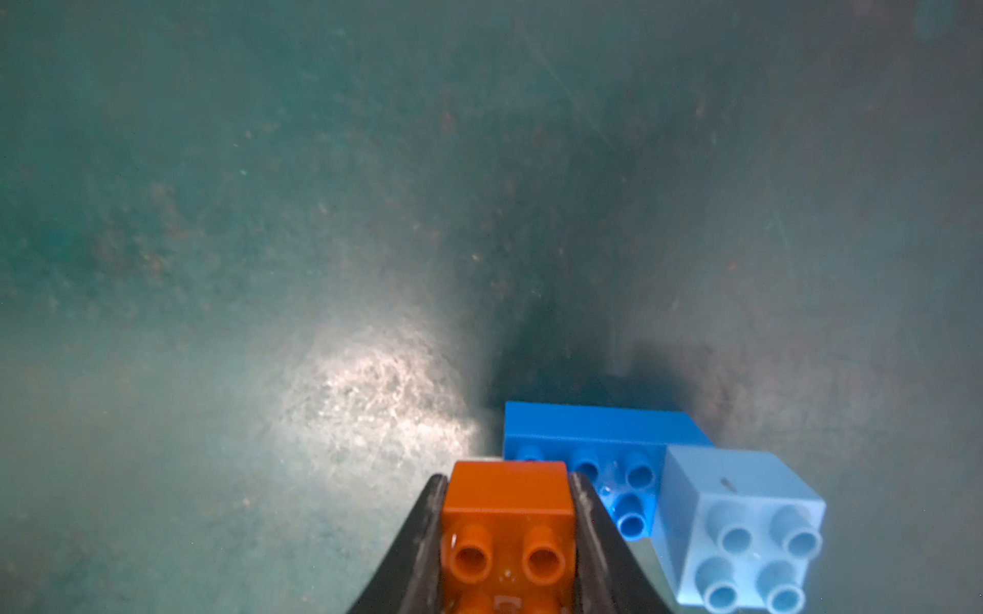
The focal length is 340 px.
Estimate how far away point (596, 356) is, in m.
0.12
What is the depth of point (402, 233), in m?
0.11
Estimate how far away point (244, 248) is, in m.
0.11
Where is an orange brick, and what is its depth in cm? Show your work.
Location: (507, 517)
Opposite edges: (442, 537), (574, 537)
Size in pixels = 574 - 442 = 132 px
True size: about 2.9 cm
Depth = focal length * true size / size in pixels = 340 * 2.9 / 132 = 7.5 cm
